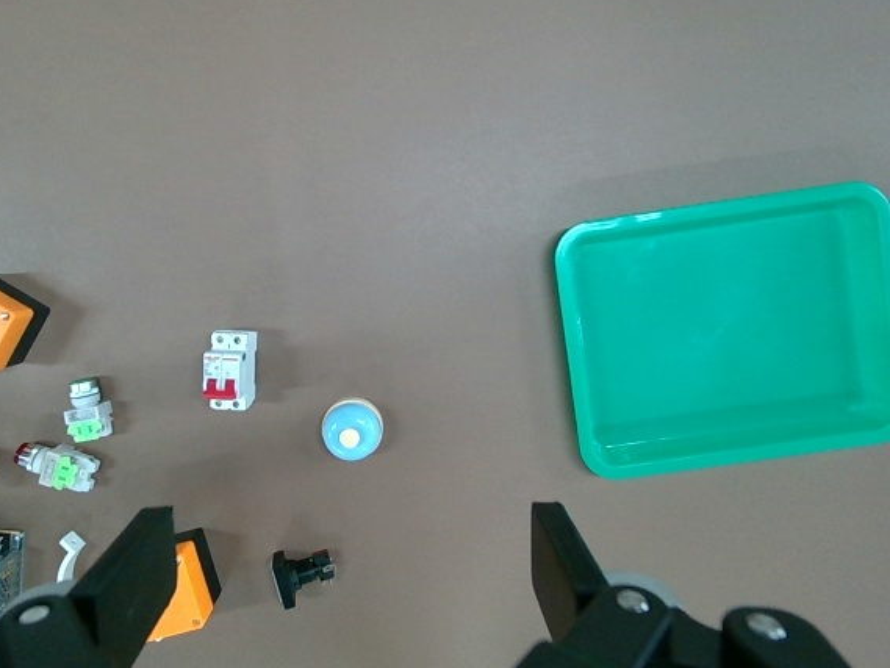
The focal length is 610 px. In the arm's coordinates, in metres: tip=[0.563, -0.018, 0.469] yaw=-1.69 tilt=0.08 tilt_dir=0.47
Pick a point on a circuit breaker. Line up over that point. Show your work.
Circuit breaker: pixel (230, 368)
Where the gripper would land: (400, 331)
Gap right in the picture ≈ -0.161 m
Gap up in the picture ≈ -0.027 m
Picture right, in the arm's axes = (cos(yaw), sin(yaw)) = (cos(-1.69), sin(-1.69)) = (-0.119, -0.993)
Picture up, in the arm's axes = (-sin(yaw), cos(yaw)) = (0.993, -0.119)
Move = gap right * picture right + gap up * picture up = -0.161 * (-0.119, -0.993) + (-0.027) * (0.993, -0.119) = (-0.008, 0.163) m
Target = tip + move = (0.563, -0.018) + (-0.008, 0.163) = (0.555, 0.145) m
Distance to move = sqrt((-0.008)^2 + 0.163^2) = 0.163 m
Lined up before the move (within 0.02 m)? 0.163 >= 0.02, so no
